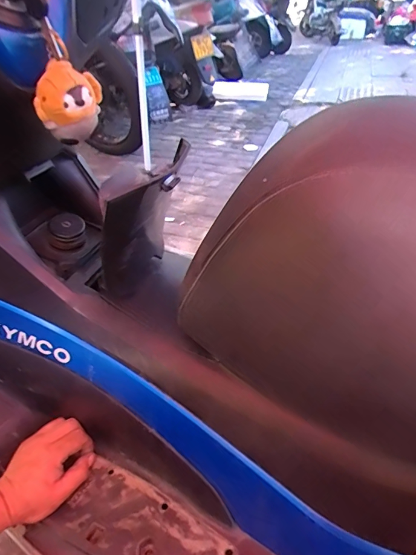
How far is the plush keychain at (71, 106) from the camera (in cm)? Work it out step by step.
Opposite edges: (65, 59), (65, 142)
True size ≈ 9.4 cm
Size in pixels = 142 - 59 = 83 px
Focal length ≈ 370 px
Distance = focal length * true size / size in pixels = 370 * 9.4 / 83 = 41.9 cm
